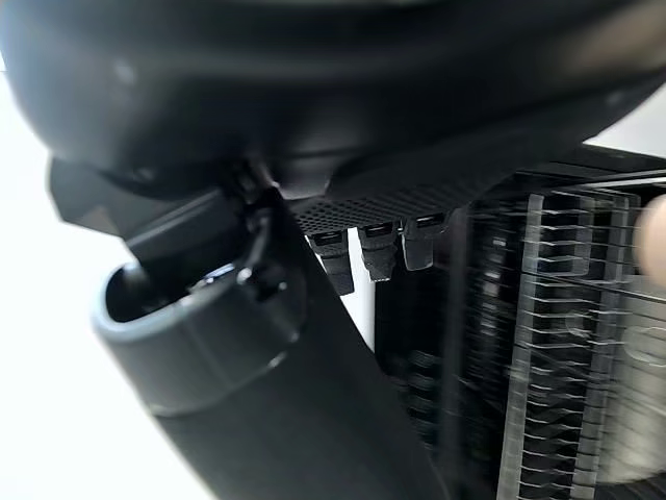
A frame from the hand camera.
Pixel (611, 211) further away than pixel (552, 76)? Yes
How much is the distance from pixel (386, 47) to pixel (598, 203)? (Unit: cm) Leave out the unit. 45.1
Taking depth into account, what's the distance between pixel (595, 378) and pixel (600, 251)? (Unit: cm) Leave out the unit. 18.4
between pixel (600, 251) and pixel (386, 47) which is further from camera pixel (600, 251)
From pixel (446, 201), how far is pixel (611, 211)? (Unit: cm) Leave out the unit. 42.5
Identify whichever of pixel (595, 378) and pixel (446, 201) lies farther from the camera. pixel (595, 378)
